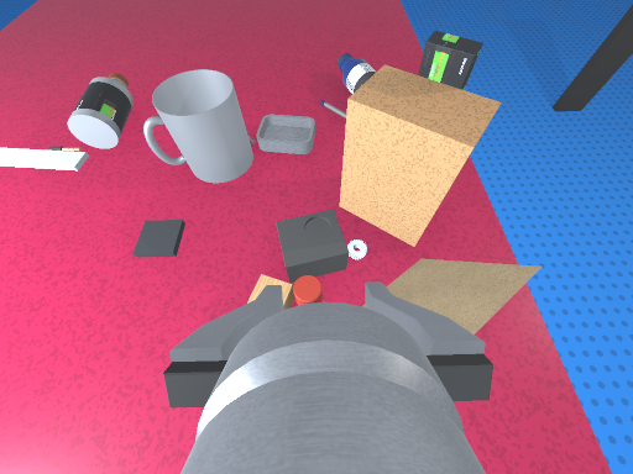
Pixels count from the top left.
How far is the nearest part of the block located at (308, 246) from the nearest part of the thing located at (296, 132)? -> 14.6 cm
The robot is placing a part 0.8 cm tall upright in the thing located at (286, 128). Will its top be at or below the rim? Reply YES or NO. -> YES
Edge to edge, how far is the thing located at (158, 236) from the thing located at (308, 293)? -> 16.1 cm
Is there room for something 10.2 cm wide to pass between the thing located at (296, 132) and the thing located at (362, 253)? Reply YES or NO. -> YES
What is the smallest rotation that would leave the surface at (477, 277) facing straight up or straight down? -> 55°
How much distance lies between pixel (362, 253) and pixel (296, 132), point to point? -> 24.6 cm
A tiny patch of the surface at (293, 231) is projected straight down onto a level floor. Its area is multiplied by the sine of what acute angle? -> 90°
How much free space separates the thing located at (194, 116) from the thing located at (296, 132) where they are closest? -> 1.3 cm
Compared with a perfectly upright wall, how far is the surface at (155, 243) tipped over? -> 90°
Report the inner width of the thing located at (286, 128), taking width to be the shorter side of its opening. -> 5.6 cm
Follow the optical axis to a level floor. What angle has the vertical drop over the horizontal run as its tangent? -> 59°
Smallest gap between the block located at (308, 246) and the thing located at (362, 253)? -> 0.8 cm
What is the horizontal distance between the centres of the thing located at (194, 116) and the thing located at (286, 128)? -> 11.0 cm
